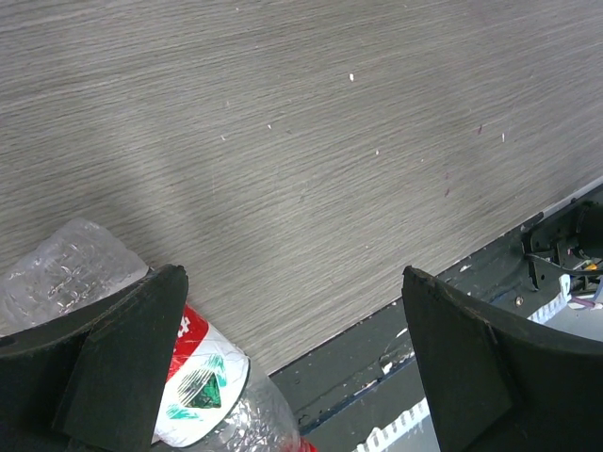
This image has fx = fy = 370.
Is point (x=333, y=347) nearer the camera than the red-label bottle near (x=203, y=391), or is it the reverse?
red-label bottle near (x=203, y=391)
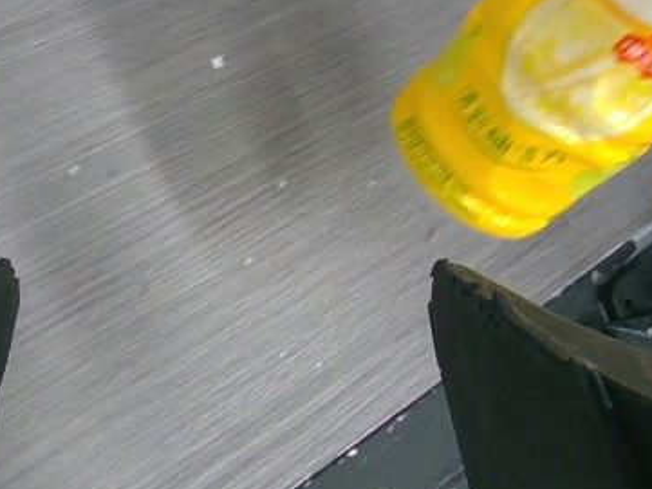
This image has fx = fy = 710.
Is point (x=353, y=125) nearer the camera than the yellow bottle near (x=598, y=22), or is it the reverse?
yellow bottle near (x=598, y=22)
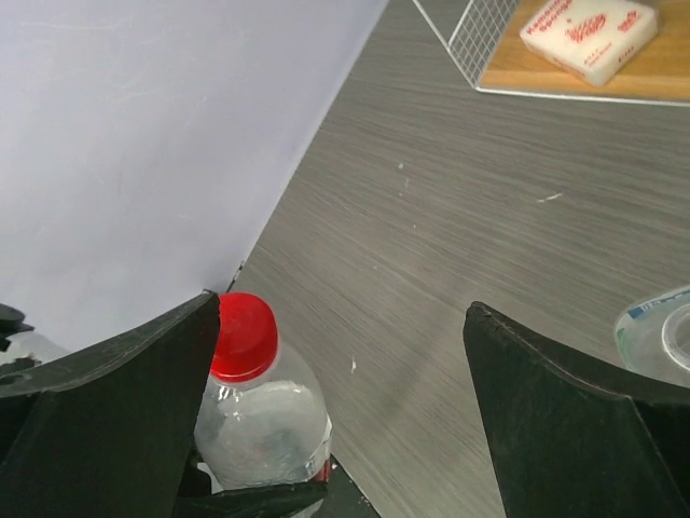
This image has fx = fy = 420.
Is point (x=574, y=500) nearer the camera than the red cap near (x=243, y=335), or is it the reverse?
point (x=574, y=500)
